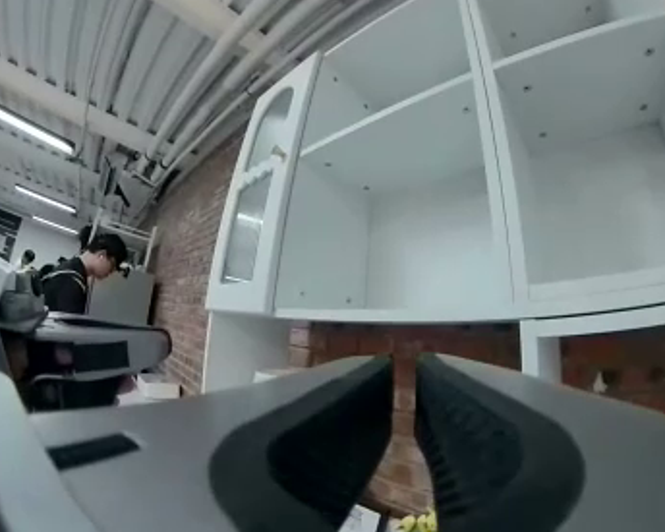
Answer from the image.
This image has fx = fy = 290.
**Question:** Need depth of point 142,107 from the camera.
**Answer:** I'd estimate 254.0 centimeters.

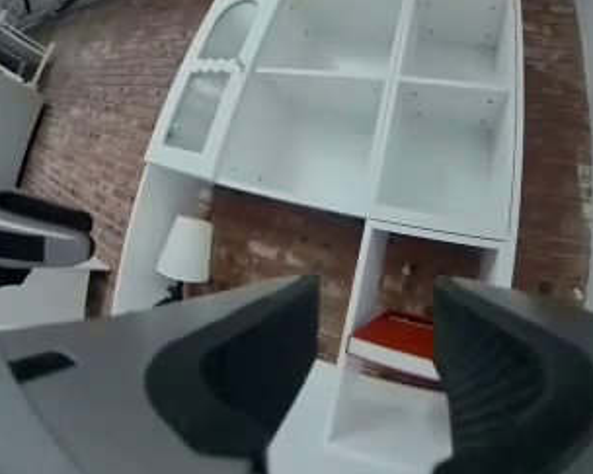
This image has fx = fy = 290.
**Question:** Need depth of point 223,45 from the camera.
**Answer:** I'd estimate 79.7 centimeters.

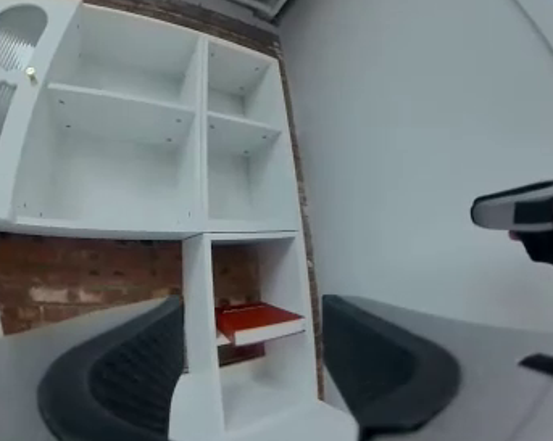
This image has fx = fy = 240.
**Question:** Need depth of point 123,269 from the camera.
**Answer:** I'd estimate 68.5 centimeters.

